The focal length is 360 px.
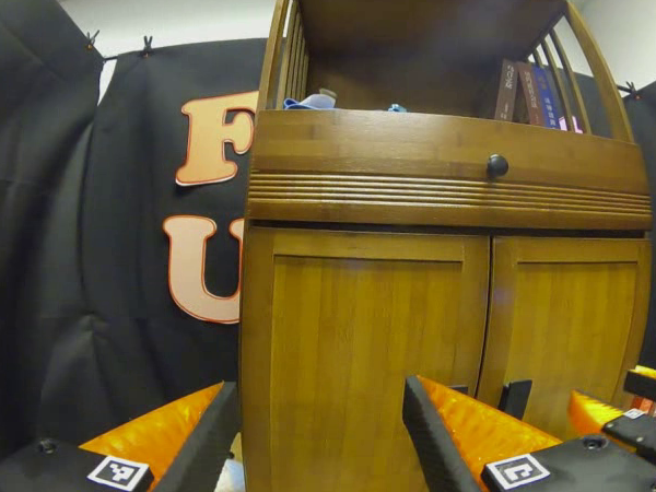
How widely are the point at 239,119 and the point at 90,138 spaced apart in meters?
0.505

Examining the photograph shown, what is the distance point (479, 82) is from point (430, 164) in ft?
2.117

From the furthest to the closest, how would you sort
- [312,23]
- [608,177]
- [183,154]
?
[183,154] → [312,23] → [608,177]

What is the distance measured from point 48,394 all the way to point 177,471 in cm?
100.4

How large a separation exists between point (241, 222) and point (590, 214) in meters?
0.799

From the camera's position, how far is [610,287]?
0.369m

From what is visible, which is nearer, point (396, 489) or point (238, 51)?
point (396, 489)

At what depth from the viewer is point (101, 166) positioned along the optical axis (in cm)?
89.3

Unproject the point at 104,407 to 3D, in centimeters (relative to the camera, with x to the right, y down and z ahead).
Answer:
(-67.6, 57.5, 80.3)

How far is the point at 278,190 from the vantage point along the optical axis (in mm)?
389

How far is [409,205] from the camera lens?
1.250ft

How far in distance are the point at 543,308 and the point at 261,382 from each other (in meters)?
0.363

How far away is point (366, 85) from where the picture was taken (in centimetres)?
81.5

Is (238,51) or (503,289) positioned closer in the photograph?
(503,289)

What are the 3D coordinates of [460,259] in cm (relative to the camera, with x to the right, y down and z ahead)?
(15.3, 1.9, 38.2)

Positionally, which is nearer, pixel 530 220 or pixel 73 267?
pixel 530 220

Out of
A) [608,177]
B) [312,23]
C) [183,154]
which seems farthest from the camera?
[183,154]

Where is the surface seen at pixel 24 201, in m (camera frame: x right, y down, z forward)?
(-0.789, -0.116, 0.649)

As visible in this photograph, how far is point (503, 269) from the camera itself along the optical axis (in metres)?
0.378

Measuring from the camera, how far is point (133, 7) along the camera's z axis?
1.012 metres

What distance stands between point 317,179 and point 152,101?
3.027 feet

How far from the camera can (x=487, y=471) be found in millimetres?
70

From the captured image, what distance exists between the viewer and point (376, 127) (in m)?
0.397
